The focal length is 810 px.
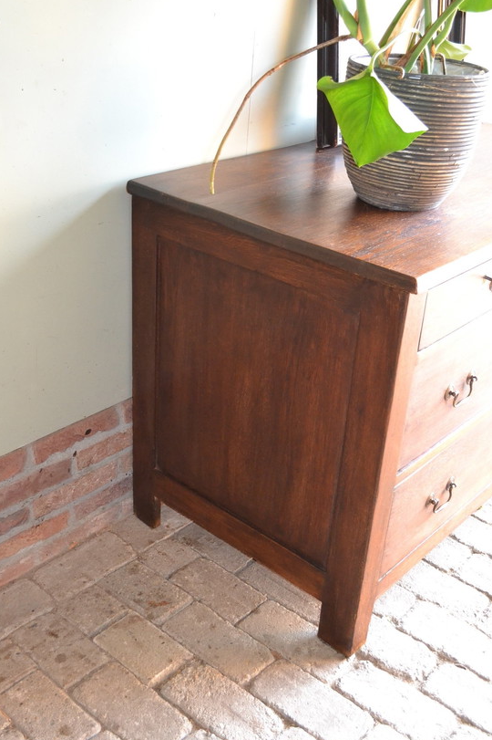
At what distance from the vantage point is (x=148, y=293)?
1.82m

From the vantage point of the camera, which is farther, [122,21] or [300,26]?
[300,26]

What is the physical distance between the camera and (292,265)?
4.99ft

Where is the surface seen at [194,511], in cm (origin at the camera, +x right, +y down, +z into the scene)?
(-13, 34, 197)

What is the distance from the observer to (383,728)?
1612 mm

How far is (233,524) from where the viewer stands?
6.19ft

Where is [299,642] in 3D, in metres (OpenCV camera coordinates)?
(0.12, 0.60, 1.79)

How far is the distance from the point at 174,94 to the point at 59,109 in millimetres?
292

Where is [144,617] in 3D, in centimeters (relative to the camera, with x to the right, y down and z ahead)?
(-23, 55, 182)

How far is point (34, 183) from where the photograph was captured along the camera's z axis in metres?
1.58

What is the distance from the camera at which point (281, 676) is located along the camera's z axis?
5.58 ft

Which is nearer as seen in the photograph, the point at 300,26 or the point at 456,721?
the point at 456,721

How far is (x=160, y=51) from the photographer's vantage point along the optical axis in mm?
1683

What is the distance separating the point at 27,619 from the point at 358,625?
72 cm

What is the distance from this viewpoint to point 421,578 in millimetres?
1997

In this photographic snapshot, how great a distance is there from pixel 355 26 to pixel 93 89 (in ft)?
1.75

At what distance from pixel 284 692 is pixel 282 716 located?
0.19 feet

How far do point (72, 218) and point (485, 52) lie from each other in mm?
1582

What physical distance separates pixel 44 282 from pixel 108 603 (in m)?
0.74

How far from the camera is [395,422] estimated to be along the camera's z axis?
59.4 inches
